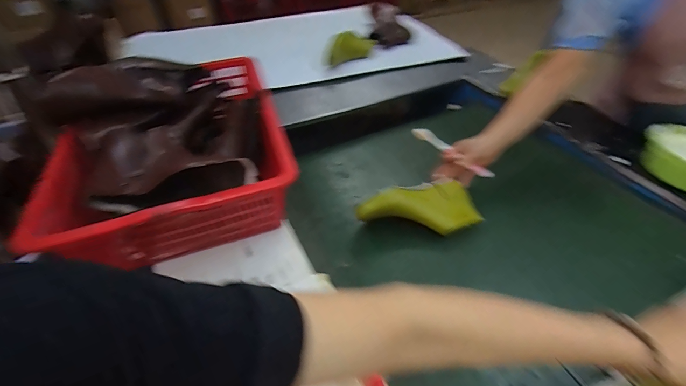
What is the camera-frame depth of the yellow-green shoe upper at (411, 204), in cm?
64.0
